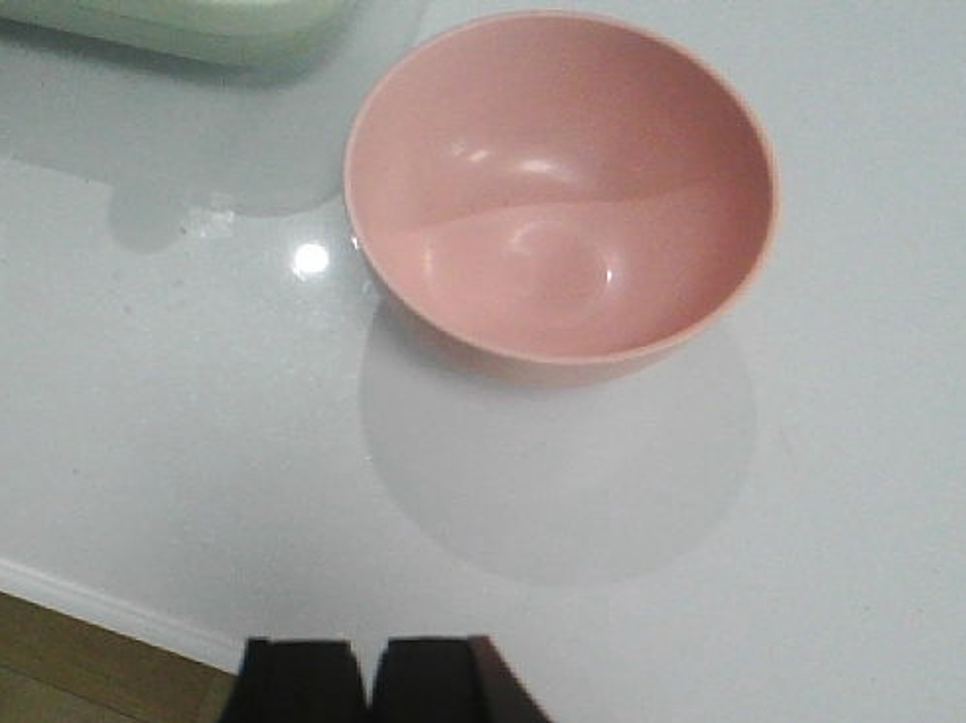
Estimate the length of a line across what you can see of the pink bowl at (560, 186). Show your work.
Physical span ~ 13.6 cm
Edge pixels: (354, 121), (762, 257)
Span in the image = sqrt((762 - 354)**2 + (257 - 121)**2) = 430 px
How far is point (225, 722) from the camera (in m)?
0.108
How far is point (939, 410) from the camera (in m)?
0.340
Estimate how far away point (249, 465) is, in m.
0.335
